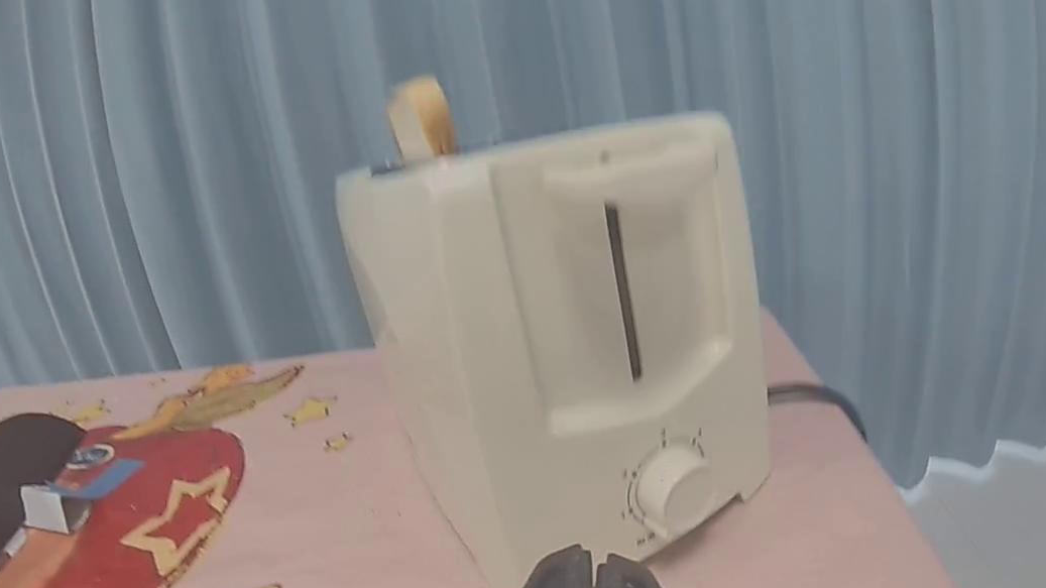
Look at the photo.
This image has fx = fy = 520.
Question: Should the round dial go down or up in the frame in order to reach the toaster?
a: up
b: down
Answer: a

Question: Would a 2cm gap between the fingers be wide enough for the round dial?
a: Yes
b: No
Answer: b

